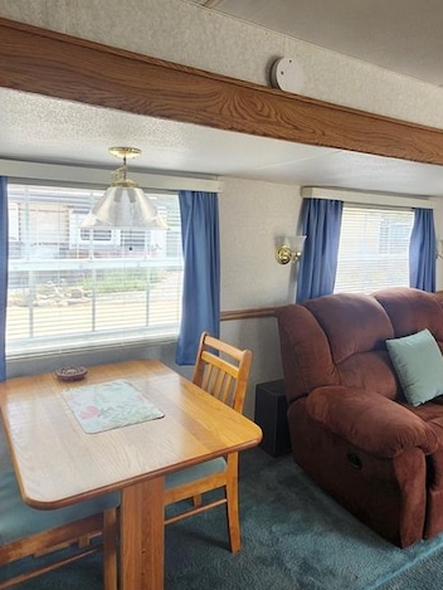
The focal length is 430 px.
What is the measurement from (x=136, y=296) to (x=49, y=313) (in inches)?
20.8

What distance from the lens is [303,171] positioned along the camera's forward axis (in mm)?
2473

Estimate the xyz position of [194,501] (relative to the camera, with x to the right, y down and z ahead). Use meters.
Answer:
(-0.15, 1.14, 2.43)

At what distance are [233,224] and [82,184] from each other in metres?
1.05

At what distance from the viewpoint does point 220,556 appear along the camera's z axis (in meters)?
2.10

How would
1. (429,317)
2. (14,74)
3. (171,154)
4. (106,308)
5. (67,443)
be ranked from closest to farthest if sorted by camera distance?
1. (14,74)
2. (67,443)
3. (171,154)
4. (106,308)
5. (429,317)

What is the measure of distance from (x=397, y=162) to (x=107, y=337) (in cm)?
191

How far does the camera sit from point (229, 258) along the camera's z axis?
2990mm

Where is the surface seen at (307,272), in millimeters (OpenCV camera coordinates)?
(658, -183, 3235)

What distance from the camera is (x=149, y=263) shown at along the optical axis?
108 inches

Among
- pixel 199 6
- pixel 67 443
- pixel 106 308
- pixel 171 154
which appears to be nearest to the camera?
pixel 199 6

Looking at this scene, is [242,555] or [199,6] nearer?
[199,6]

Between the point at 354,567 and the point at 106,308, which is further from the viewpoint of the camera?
the point at 106,308

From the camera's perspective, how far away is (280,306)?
3.26 m

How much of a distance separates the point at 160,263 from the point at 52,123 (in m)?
1.44

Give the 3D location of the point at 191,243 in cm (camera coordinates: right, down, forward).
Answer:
(-19, -34, 273)

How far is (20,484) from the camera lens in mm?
1410

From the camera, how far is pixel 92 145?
1.82 meters

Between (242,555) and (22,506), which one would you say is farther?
(242,555)

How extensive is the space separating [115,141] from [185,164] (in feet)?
2.32

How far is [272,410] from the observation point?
294 cm

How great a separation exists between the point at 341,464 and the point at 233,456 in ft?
2.30

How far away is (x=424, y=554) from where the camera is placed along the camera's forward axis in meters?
2.13
